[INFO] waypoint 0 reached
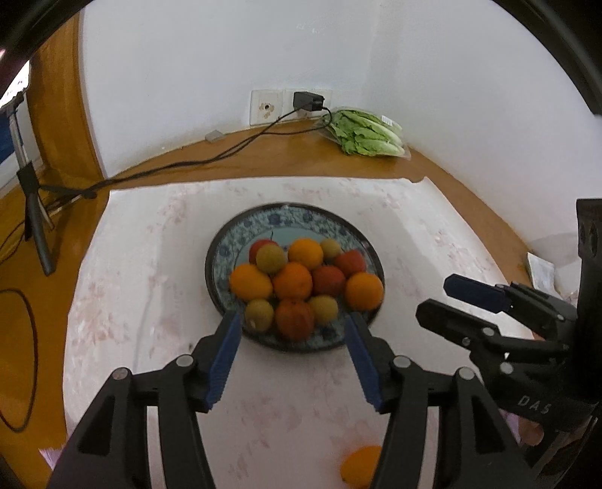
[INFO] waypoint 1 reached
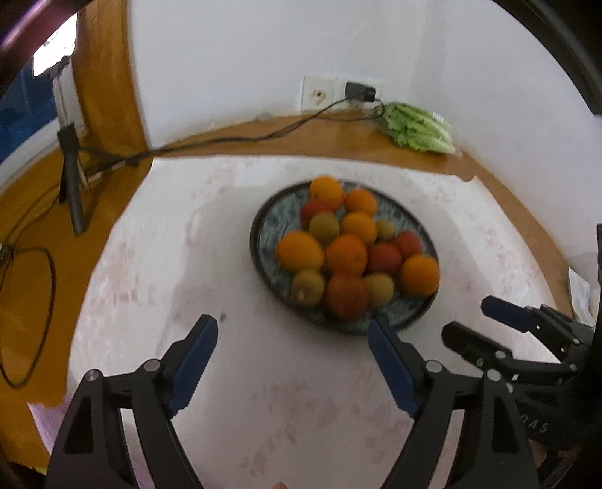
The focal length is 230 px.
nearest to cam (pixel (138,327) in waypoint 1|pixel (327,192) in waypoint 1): Pixel (138,327) in waypoint 1.
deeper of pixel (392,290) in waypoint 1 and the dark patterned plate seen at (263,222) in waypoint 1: The dark patterned plate seen at (263,222) in waypoint 1.
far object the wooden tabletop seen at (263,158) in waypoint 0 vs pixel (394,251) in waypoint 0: The wooden tabletop seen at (263,158) in waypoint 0.
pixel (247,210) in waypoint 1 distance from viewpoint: 235 millimeters.
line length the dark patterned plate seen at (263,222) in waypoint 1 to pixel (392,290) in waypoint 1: 123 millimeters.
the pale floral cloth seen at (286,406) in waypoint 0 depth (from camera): 153 millimeters.
